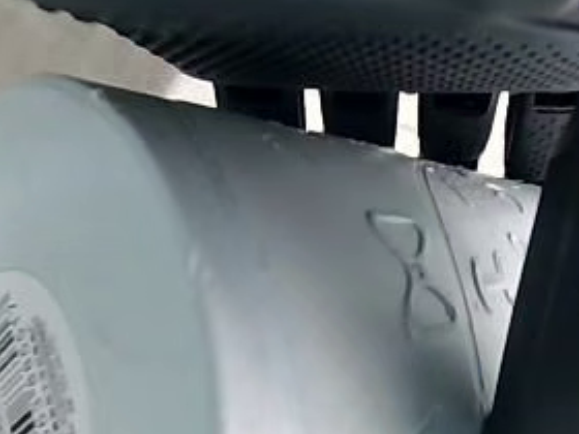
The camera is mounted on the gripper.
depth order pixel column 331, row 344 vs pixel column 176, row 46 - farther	pixel column 176, row 46
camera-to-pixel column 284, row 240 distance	6.5 centimetres
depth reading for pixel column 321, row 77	9.1 centimetres
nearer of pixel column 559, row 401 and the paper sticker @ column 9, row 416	pixel column 559, row 401
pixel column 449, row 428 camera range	7.0 centimetres
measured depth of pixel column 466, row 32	6.5 centimetres
